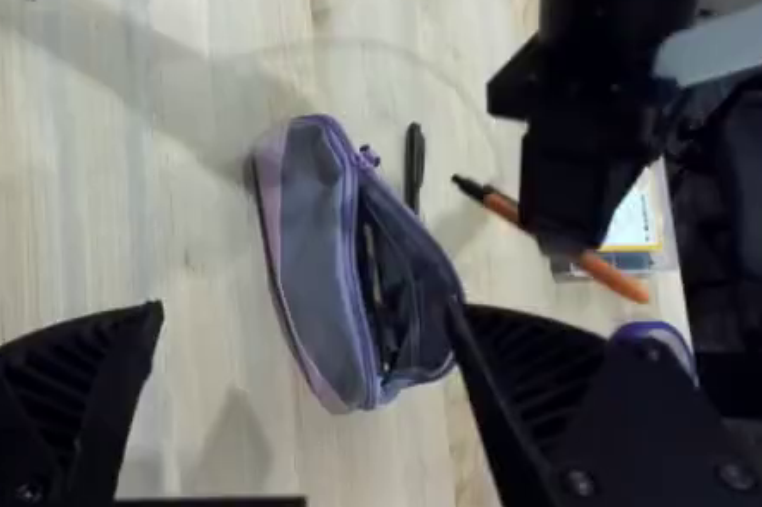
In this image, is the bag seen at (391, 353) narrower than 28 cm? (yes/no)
yes
